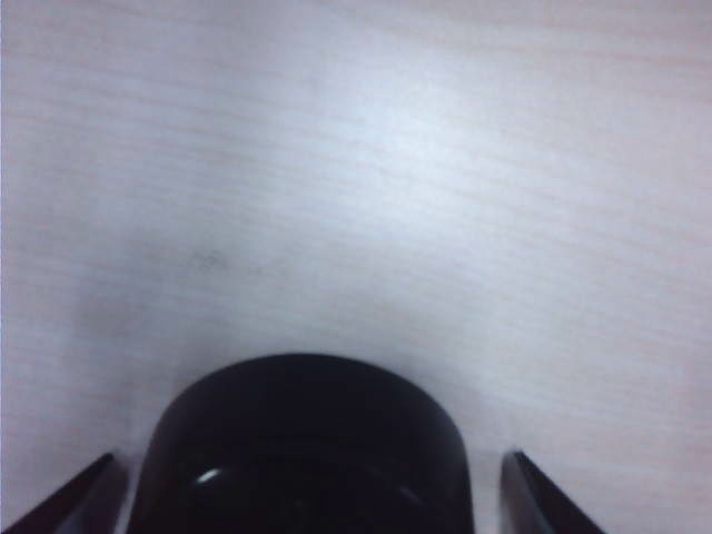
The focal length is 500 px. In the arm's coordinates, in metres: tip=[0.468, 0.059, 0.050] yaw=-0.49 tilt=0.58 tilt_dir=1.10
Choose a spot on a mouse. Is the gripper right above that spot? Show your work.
Mouse: at (298, 446)
Spot straight below the gripper: (315, 462)
Gap right in the picture ≈ 0.000 m
Gap up in the picture ≈ 0.010 m
Picture right, in the arm's axes = (cos(yaw), sin(yaw)) = (cos(-0.49), sin(-0.49)) = (0.882, -0.471)
Picture up, in the arm's axes = (-sin(yaw), cos(yaw)) = (0.471, 0.882)
Move = gap right * picture right + gap up * picture up = 0.000 * (0.882, -0.471) + 0.010 * (0.471, 0.882) = (0.005, 0.009) m
Target = tip + move = (0.468, 0.059) + (0.005, 0.009) = (0.473, 0.068) m
Distance to move = sqrt(0.005^2 + 0.009^2) = 0.010 m
Lined up (within 0.02 m)? 0.010 < 0.02, so yes
